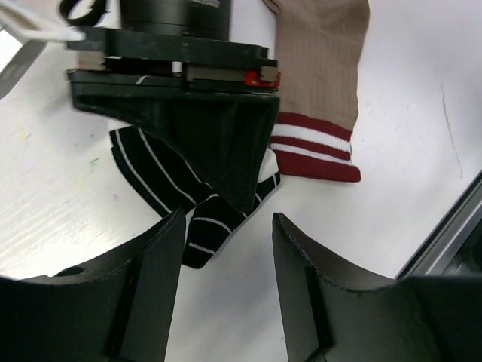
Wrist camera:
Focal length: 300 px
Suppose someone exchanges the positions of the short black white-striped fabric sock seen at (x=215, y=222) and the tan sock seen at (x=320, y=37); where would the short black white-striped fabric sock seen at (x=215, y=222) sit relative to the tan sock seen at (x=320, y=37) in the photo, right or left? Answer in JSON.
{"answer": "right"}
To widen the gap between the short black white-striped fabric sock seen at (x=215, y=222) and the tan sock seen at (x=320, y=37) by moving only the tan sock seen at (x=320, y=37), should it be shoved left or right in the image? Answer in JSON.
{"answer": "right"}
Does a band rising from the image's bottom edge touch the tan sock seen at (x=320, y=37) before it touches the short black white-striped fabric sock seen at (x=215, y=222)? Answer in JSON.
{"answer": "no"}
